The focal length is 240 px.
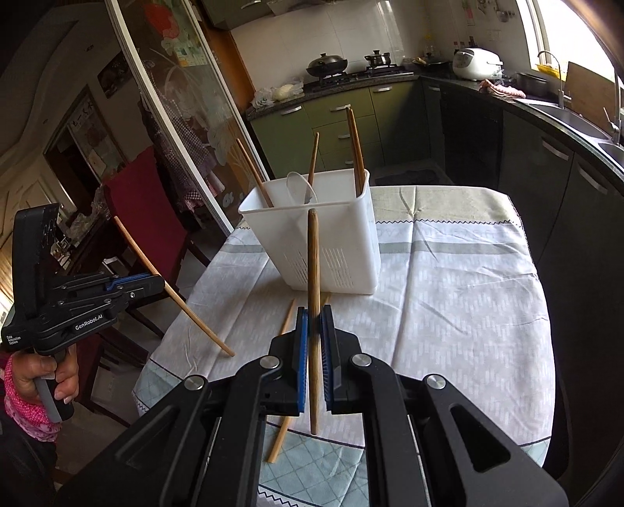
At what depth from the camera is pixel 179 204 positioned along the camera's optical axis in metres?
1.326

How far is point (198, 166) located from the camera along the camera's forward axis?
1.008 metres

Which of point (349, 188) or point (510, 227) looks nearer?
point (349, 188)

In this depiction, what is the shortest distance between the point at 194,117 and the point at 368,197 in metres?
1.096

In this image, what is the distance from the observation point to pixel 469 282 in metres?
0.275

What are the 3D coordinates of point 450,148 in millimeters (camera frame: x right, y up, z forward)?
(905, 704, 1244)

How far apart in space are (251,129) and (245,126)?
3.84 inches

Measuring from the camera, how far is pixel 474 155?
972 mm

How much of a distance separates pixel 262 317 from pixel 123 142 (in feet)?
10.132

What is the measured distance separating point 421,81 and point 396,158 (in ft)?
2.215

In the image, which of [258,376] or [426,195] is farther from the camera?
[426,195]

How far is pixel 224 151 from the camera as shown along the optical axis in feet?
3.873

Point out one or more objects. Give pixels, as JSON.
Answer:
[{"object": "white spoon", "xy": [300, 189]}]

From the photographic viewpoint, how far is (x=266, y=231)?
0.272 metres

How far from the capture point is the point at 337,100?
1385mm

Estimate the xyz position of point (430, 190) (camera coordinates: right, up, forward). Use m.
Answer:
(0.243, 0.135, 0.429)

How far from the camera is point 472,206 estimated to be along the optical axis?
0.364m

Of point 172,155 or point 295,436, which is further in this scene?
point 172,155
